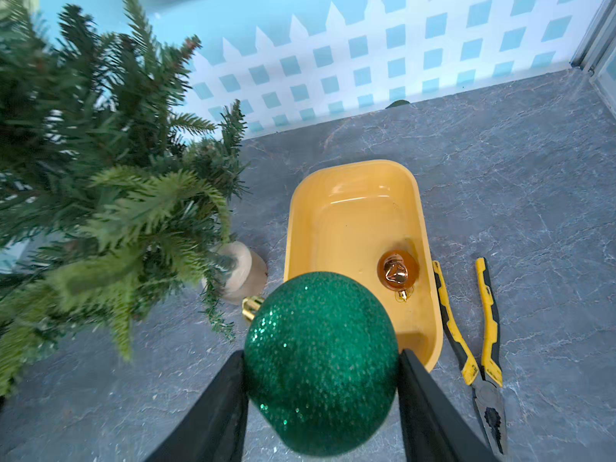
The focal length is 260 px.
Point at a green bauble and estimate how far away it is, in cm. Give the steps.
Pixel: (322, 343)
Edge pixels: (245, 364), (397, 364)
Span in the image = 397 - 245 = 152 px
Real span ≈ 4.8 cm
Depth = focal length · real span / span in the image = 260 · 4.8 / 152 = 8.2 cm
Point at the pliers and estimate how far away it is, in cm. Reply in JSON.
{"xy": [483, 377], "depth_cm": 26.0}
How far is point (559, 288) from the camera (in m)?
0.288
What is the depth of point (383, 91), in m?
0.497
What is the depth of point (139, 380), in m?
0.369
